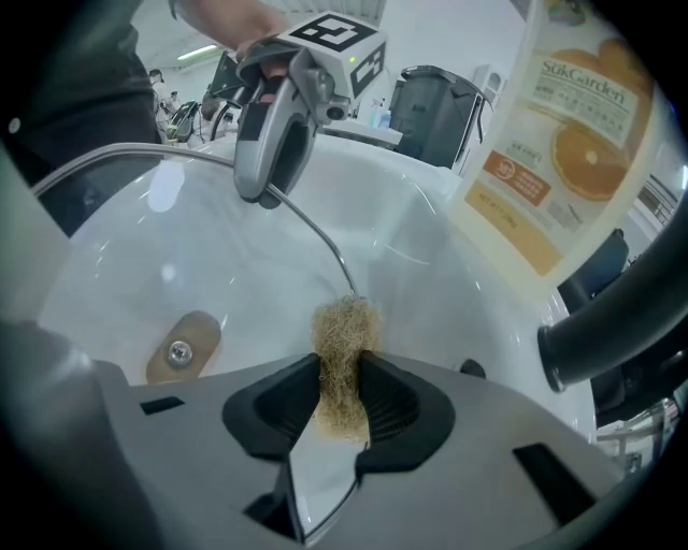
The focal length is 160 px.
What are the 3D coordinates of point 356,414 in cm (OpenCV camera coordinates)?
(1.0, 10.0, 9.3)

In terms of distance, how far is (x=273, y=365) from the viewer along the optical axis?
79 mm

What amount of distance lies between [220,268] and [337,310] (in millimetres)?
155

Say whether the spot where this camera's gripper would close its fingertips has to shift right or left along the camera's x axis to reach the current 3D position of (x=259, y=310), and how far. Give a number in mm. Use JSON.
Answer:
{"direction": "left", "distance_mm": 80}

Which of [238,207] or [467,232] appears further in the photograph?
[238,207]

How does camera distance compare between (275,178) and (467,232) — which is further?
(275,178)

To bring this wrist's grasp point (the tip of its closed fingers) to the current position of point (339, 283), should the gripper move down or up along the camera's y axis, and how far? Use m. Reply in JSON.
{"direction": "up", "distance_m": 0.040}

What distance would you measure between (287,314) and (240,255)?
0.314 ft

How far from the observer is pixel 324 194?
0.23m

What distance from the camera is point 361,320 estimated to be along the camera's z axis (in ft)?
0.34

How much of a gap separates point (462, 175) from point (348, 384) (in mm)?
1616

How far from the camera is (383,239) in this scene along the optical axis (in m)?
0.23

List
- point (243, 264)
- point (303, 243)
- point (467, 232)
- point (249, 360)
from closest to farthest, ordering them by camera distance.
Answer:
point (467, 232) < point (249, 360) < point (243, 264) < point (303, 243)

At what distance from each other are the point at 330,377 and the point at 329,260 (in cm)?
14.8

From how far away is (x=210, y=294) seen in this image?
0.490 ft

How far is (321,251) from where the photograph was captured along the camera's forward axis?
0.726 feet

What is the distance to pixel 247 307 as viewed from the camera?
0.16 m

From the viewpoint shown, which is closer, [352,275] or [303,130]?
[303,130]

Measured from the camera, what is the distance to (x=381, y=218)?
9.26 inches

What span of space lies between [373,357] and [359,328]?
2.0 cm

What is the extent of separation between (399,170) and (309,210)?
0.14 meters

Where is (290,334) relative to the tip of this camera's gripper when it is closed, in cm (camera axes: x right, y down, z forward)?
(-4.5, 1.0, 4.8)

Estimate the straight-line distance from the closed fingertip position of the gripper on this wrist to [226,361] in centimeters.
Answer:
10.6

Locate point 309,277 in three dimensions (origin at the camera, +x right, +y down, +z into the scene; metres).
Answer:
(-0.041, 0.006, 0.195)

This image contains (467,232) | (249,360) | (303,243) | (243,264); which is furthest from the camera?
(303,243)

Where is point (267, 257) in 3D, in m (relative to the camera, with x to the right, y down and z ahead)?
(-0.095, -0.019, 0.194)

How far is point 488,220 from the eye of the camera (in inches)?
3.00
